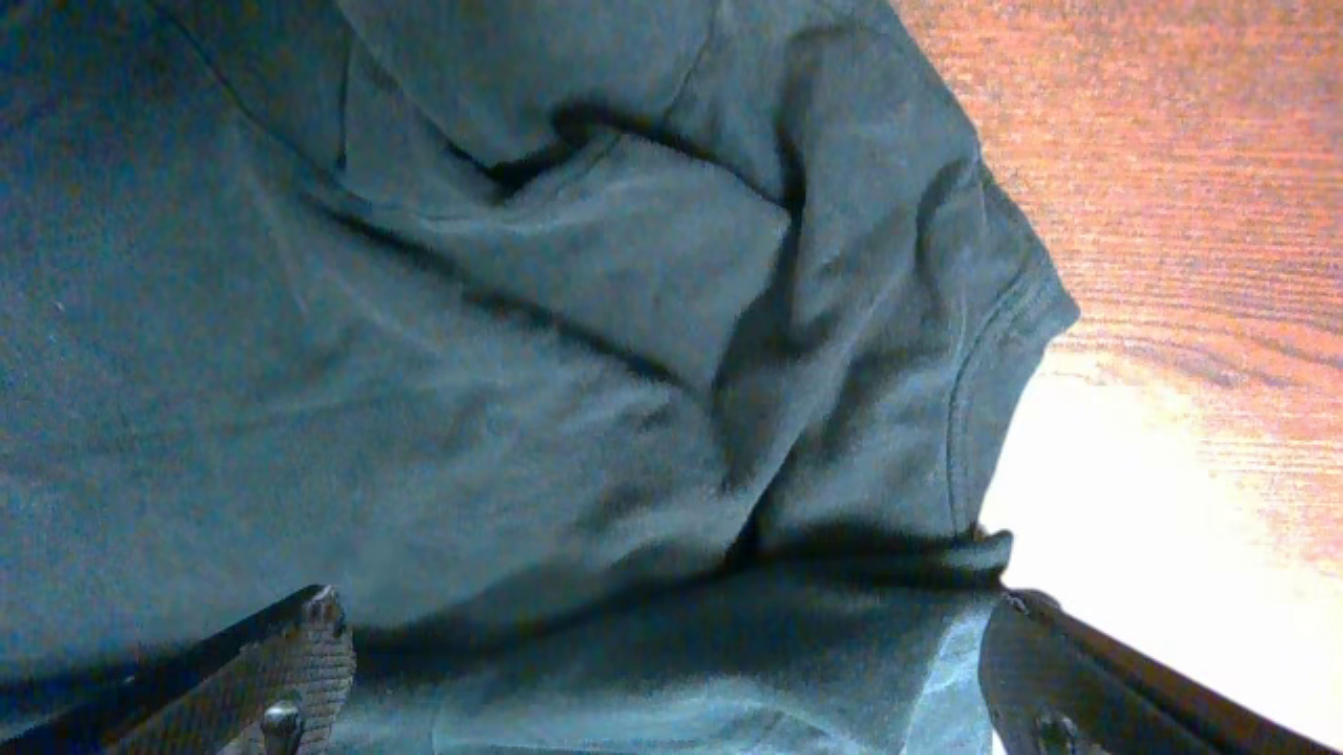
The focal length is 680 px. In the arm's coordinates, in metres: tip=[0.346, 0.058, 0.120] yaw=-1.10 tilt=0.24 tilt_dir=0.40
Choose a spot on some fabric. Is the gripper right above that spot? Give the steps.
Fabric: at (538, 307)
Going straight down, the gripper lands at: (660, 405)
Offset right in the picture ≈ -0.039 m
Offset up in the picture ≈ 0.032 m
Picture right, in the arm's axes = (cos(yaw), sin(yaw)) = (cos(-1.10), sin(-1.10)) = (0.454, -0.891)
Picture up, in the arm's axes = (-sin(yaw), cos(yaw)) = (0.891, 0.454)
Move = offset right × picture right + offset up × picture up = -0.039 × (0.454, -0.891) + 0.032 × (0.891, 0.454) = (0.011, 0.049) m
Target = tip + move = (0.346, 0.058) + (0.011, 0.049) = (0.357, 0.107) m
Length of the move = √(0.011² + 0.049²) = 0.050 m
Lined up (within 0.02 m)? 0.050 ≥ 0.02, so no
